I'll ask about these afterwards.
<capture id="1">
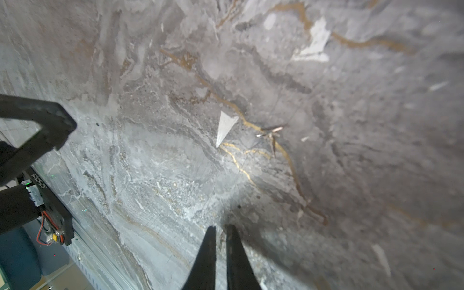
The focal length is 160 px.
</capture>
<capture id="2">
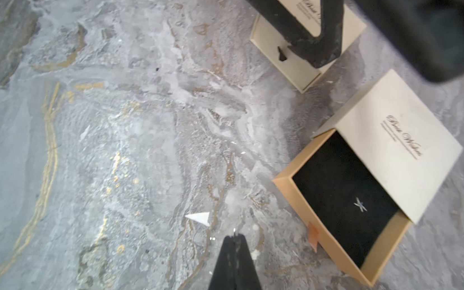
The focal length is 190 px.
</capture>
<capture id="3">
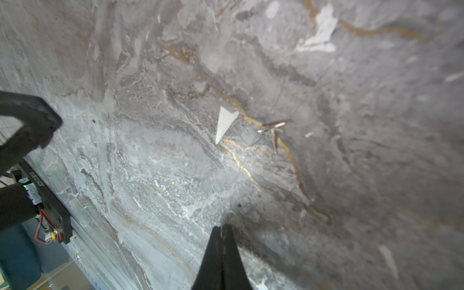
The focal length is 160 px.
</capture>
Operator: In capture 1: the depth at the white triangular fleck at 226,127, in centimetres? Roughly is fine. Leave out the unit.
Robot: 9
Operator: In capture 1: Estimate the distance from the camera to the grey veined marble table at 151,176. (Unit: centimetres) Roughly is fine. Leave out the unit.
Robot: 13
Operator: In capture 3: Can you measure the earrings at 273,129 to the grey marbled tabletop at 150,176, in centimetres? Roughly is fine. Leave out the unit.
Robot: 10
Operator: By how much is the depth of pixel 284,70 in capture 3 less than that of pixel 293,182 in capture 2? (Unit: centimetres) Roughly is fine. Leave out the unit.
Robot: 7
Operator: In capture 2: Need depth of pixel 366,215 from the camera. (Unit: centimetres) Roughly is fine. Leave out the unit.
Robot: 15
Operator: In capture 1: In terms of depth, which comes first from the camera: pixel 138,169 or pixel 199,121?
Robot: pixel 199,121
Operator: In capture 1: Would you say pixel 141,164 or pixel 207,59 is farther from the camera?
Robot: pixel 141,164
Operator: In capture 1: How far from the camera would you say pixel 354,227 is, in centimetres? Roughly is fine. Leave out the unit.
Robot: 7
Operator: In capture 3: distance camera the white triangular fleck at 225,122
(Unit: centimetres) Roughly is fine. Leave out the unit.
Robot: 8
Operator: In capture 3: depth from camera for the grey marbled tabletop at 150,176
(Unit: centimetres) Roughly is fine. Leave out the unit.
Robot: 12
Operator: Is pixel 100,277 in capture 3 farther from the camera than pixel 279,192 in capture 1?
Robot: yes
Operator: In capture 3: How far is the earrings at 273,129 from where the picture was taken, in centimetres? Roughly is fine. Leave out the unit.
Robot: 7
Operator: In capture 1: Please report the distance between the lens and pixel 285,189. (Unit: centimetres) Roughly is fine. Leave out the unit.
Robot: 8
